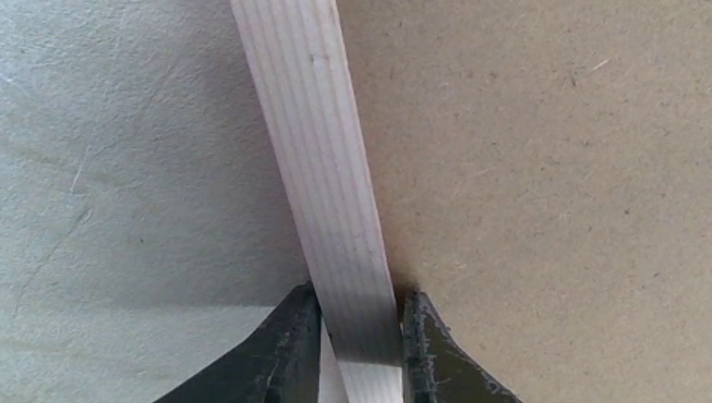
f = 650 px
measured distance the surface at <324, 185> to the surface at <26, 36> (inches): 2.2
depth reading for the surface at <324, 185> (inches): 4.8
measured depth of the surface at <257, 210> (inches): 5.3
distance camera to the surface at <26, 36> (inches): 4.2
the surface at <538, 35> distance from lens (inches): 4.6
